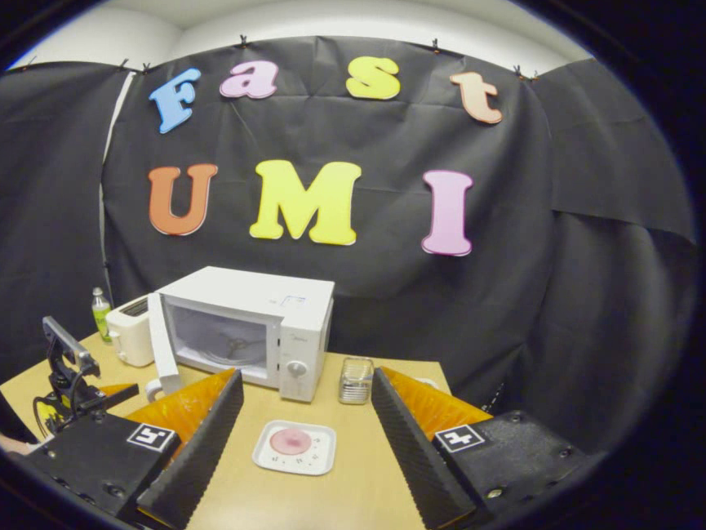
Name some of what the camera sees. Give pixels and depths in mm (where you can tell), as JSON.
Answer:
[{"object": "wooden table", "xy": [282, 511]}, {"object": "white square plate", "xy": [315, 462], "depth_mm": 353}, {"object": "pink round slice", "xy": [291, 441], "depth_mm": 401}, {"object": "white microwave", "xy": [299, 331], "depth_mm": 475}]

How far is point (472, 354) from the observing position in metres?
0.830

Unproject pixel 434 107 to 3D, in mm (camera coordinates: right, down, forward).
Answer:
(312, -599, 707)

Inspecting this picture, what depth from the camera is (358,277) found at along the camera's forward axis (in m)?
0.821

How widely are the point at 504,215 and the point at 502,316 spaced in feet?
1.251

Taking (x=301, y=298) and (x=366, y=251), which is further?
(x=366, y=251)

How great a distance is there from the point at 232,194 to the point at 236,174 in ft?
0.276

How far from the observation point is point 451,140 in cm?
72.9

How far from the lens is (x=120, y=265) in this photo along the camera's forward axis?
67.2cm

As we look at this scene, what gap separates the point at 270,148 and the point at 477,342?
3.415ft

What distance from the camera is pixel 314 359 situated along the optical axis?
493 millimetres

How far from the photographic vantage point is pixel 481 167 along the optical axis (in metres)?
0.724

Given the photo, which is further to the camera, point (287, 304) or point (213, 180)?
point (213, 180)

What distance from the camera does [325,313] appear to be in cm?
54.9

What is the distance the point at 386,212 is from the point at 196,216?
0.631 meters

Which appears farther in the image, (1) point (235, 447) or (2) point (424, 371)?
(2) point (424, 371)

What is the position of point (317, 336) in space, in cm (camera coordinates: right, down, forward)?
(-6.4, 15.6, 48.0)

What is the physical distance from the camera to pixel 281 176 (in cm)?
79.4
